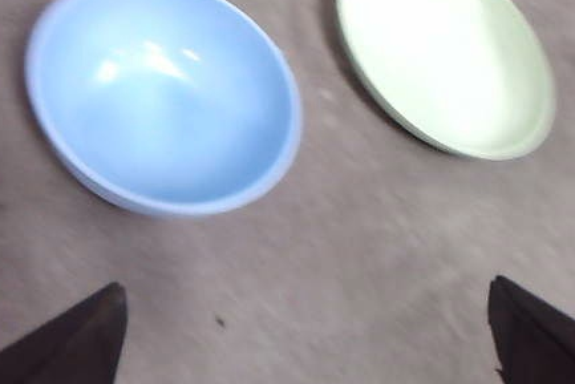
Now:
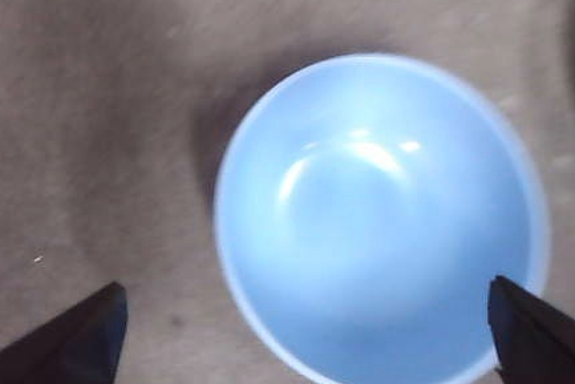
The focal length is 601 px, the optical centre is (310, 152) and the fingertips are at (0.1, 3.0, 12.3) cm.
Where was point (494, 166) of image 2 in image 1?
[261, 68]
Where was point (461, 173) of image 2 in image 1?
[237, 77]
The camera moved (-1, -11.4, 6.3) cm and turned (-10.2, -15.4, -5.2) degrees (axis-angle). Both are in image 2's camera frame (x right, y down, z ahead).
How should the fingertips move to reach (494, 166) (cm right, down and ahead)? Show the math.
In image 1: (261, 68)
Lens distortion: small
Corrected for the turn = (261, 68) rotated by (10.2, 15.4, 5.2) degrees = (439, -45)
Parallax in y = -45 - 166 = -211 px
Pixels from centre = -45 - 152 = -197 px
Depth = (focal length · move down - pixels from centre · move ahead) / parallax = (601 · (-11.4) - (-197) · 6.3) / (-211) = (-6851.4 - (-1241.1)) / (-211) = -5610.3 / (-211) = 26.6 cm
Right of the camera = (x - centre x) · depth / focal length = (494 - 310) · 26.6 / 601 = 8.1 cm
Down from the camera = (y - centre y) · depth / focal length = (166 - 152) · 26.6 / 601 = 0.6 cm
Offset = (right, down, depth) - fingertips = (8.1, 0.6, 26.6) - (0.1, 3.0, 12.3) = (8.0, -2.4, 14.3) cm
Between the fingers? no
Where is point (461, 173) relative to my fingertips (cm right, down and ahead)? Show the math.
In image 1: (237, 77)
Lens distortion: small
Corrected for the turn = (237, 77) rotated by (10.2, 15.4, 5.2) degrees = (413, -36)
Parallax in y = -36 - 173 = -209 px
Pixels from centre = -36 - 152 = -188 px
Depth = (focal length · move down - pixels from centre · move ahead) / parallax = (601 · (-11.4) - (-188) · 6.3) / (-209) = (-6851.4 - (-1184.4)) / (-209) = -5667 / (-209) = 27.1 cm
Right of the camera = (x - centre x) · depth / focal length = (461 - 310) · 27.1 / 601 = 6.8 cm
Down from the camera = (y - centre y) · depth / focal length = (173 - 152) · 27.1 / 601 = 0.9 cm
Offset = (right, down, depth) - fingertips = (6.8, 0.9, 27.1) - (0.1, 3.0, 12.3) = (6.7, -2.1, 14.8) cm
Between the fingers? no
